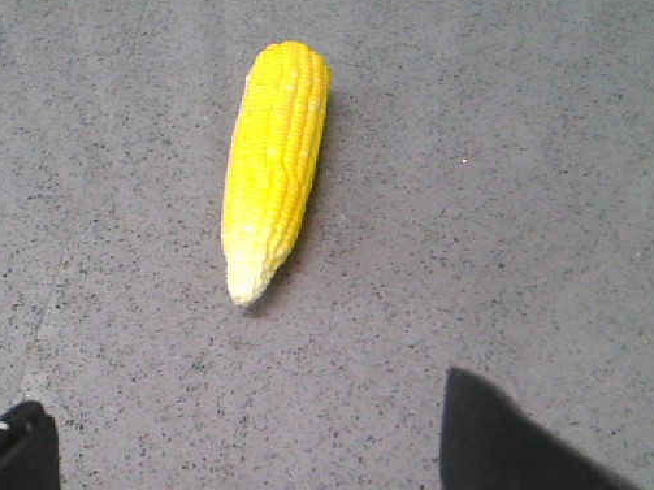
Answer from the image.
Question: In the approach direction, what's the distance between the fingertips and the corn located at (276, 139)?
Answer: 24.8cm

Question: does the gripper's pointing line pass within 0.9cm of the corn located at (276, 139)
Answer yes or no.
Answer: no

